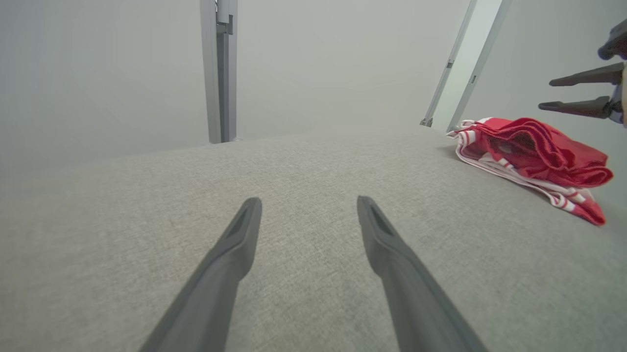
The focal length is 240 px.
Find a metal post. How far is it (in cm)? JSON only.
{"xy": [222, 68], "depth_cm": 51.3}
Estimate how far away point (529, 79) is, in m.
0.80
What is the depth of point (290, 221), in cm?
16.4
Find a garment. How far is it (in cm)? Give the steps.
Pixel: (534, 147)
Endpoints: (522, 185), (551, 126)
Size in pixels = √((551 - 522)² + (185 - 126)²) = 66 px
True size ≈ 7.6 cm
Depth = focal length · true size / size in pixels = 240 · 7.6 / 66 = 27.6 cm
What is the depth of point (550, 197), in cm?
26.5
